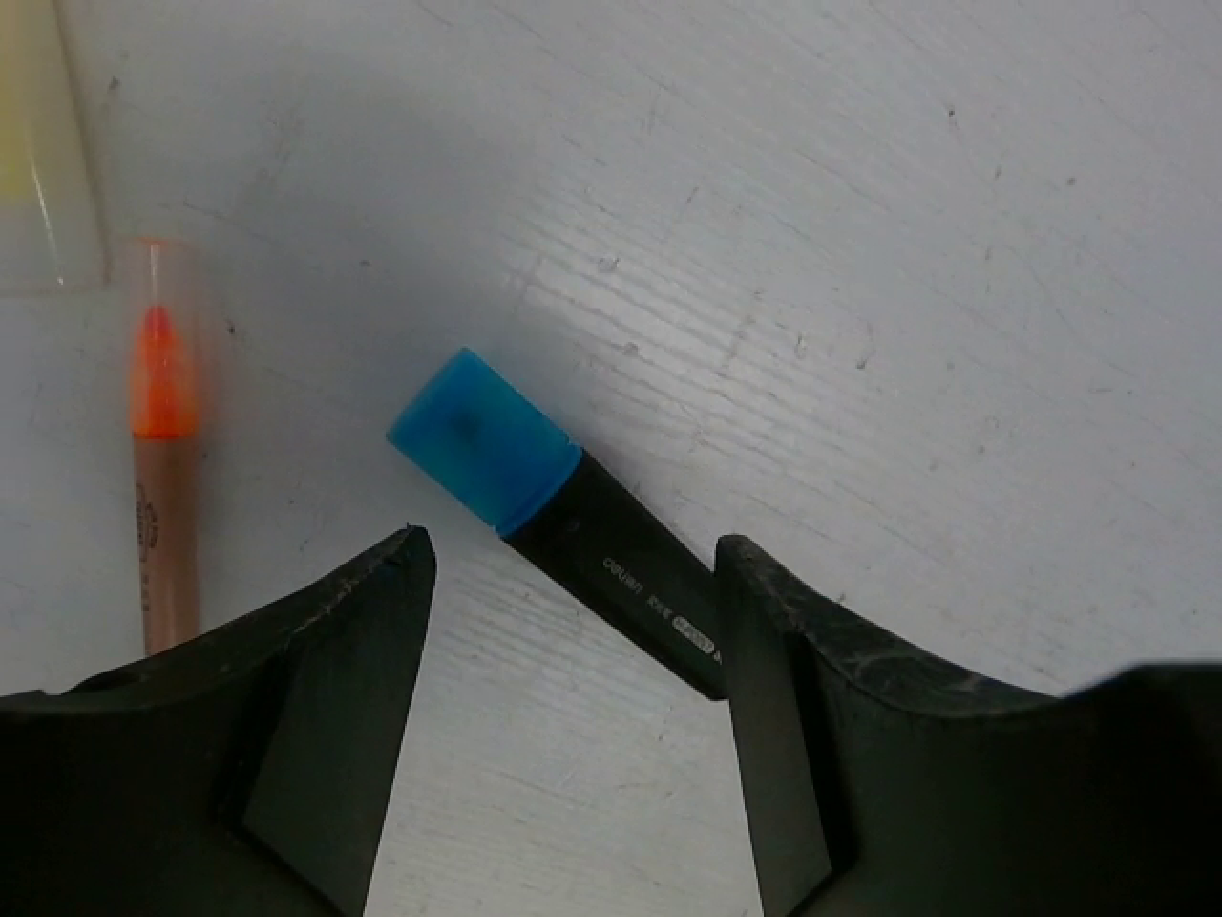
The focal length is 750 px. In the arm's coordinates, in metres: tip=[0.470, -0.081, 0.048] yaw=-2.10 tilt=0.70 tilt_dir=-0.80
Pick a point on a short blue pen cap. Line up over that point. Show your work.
Short blue pen cap: pixel (472, 434)
Where the gripper would land: (555, 523)
Offset right in the image ≈ -0.017 m
Offset up in the image ≈ 0.020 m
Image right, in the arm's axes = (cos(yaw), sin(yaw)) = (cos(-2.10), sin(-2.10)) = (-0.505, -0.863)
Image up, in the arm's axes = (-sin(yaw), cos(yaw)) = (0.863, -0.505)
Move = offset right × image right + offset up × image up = -0.017 × (-0.505, -0.863) + 0.020 × (0.863, -0.505) = (0.026, 0.005) m
Goal = tip + move = (0.470, -0.081) + (0.026, 0.005) = (0.496, -0.076) m
Distance to move = √(0.026² + 0.005²) = 0.026 m
Already lined up (within 0.02 m)? 0.026 ≥ 0.02, so no
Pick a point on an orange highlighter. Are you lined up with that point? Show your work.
Orange highlighter: pixel (163, 362)
Where the gripper would land: (555, 523)
Offset right in the image ≈ -0.081 m
Offset up in the image ≈ 0.036 m
Image right, in the arm's axes = (cos(yaw), sin(yaw)) = (cos(-2.10), sin(-2.10)) = (-0.505, -0.863)
Image up, in the arm's axes = (-sin(yaw), cos(yaw)) = (0.863, -0.505)
Move = offset right × image right + offset up × image up = -0.081 × (-0.505, -0.863) + 0.036 × (0.863, -0.505) = (0.072, 0.052) m
Goal = tip + move = (0.470, -0.081) + (0.072, 0.052) = (0.542, -0.029) m
Distance to move = √(0.072² + 0.052²) = 0.089 m
Lined up (within 0.02 m)? 0.089 ≥ 0.02, so no
